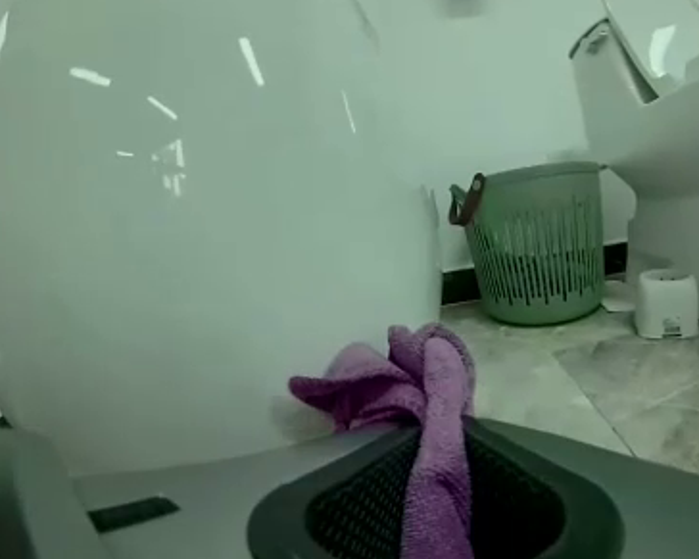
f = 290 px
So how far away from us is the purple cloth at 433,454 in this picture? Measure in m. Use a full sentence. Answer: In camera coordinates, the purple cloth at 433,454 has a depth of 0.084 m.
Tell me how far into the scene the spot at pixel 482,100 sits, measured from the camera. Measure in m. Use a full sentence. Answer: The spot at pixel 482,100 has a depth from the camera of 0.691 m.
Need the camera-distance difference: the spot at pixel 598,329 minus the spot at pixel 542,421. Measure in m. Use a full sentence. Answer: The depth gap between the spot at pixel 542,421 and the farther spot at pixel 598,329 is 0.136 m.
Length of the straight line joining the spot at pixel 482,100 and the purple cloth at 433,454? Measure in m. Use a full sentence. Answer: The distance separating the spot at pixel 482,100 and the purple cloth at 433,454 is roughly 0.901 m.
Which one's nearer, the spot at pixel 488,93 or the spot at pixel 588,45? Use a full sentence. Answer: Looking at the spot at pixel 488,93 and the spot at pixel 588,45, what sits nearer the lens is the spot at pixel 588,45.
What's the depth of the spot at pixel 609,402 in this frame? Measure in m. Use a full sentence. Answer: The scene depth at the spot at pixel 609,402 is 0.233 m.
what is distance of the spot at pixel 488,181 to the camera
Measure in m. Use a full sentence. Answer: Measured from the camera, the spot at pixel 488,181 is 0.462 m away.
